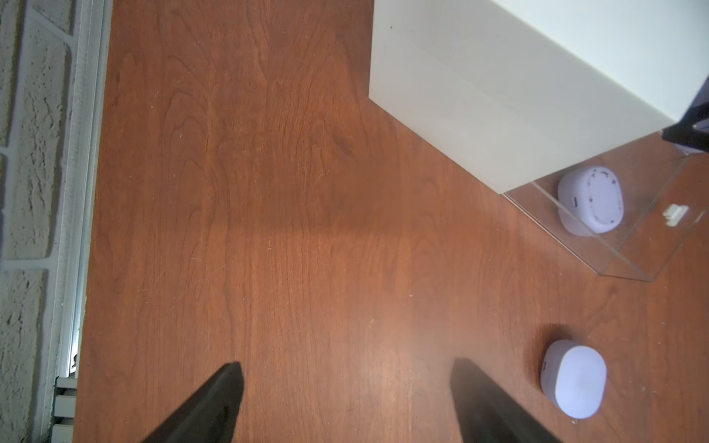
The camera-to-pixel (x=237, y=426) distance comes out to 251 millimeters.
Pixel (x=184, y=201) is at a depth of 268 millimeters.
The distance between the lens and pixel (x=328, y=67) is 271 millimeters.
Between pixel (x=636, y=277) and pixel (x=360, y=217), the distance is 280 millimeters.
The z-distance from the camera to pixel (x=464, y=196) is 256 millimeters.
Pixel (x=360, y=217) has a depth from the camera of 259 millimeters.
